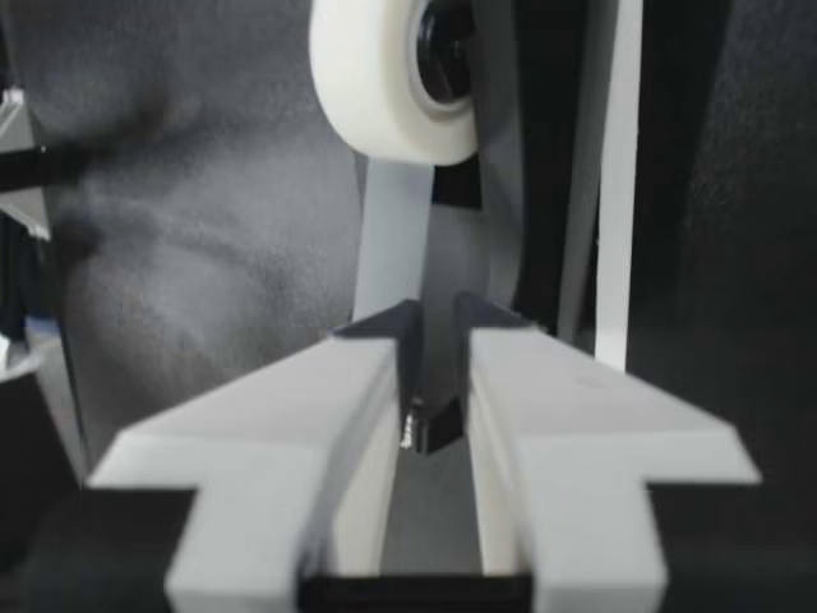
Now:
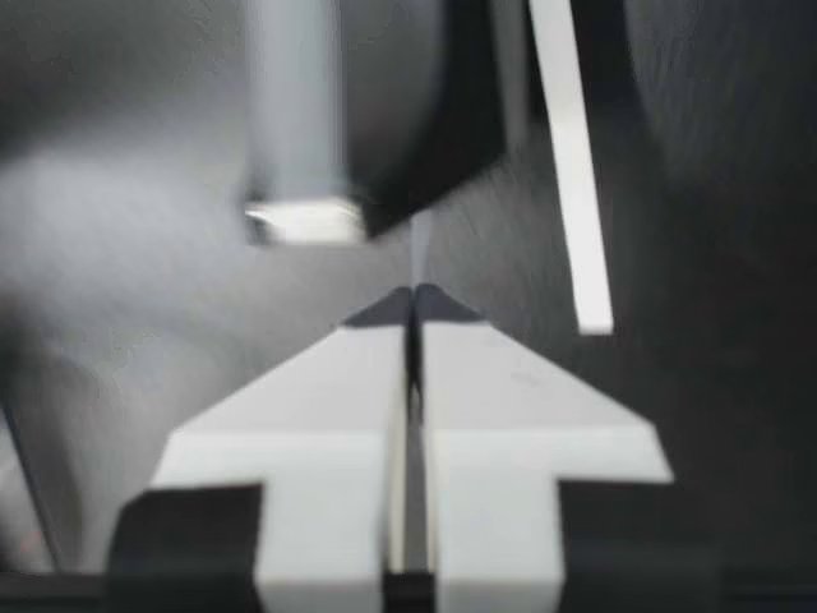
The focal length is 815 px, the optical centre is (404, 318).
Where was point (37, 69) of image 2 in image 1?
[151, 121]
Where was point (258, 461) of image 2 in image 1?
on the gripper
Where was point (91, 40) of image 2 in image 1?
[205, 117]
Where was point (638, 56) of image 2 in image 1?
[675, 312]
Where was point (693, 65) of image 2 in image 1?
[718, 336]
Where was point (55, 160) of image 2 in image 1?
[153, 199]
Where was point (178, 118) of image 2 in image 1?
[272, 208]
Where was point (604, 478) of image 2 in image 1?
on the gripper
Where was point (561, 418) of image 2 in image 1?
on the gripper
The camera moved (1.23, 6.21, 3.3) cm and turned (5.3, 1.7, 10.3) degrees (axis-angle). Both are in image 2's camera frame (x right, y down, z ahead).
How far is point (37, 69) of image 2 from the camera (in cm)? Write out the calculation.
Match in image 1: (151, 121)
Lens distortion: small
Without the rotation = (151, 121) rotated by (-5.3, -1.7, -10.3) degrees = (104, 247)
Disparity in y = 247 - 69 = 178 px
Pixels from centre = 247 - 318 = -71 px
Depth = (focal length * move down - pixels from centre * move ahead) / disparity = (815 * 6.21 - (-71) * 3.3) / 178 = (5061.15 - (-234.3)) / 178 = 5295.45 / 178 = 29.7 cm
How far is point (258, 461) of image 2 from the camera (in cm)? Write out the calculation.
Match in image 1: it moves with the camera, so can't triangulate
Depth by eye: about 6.4 cm
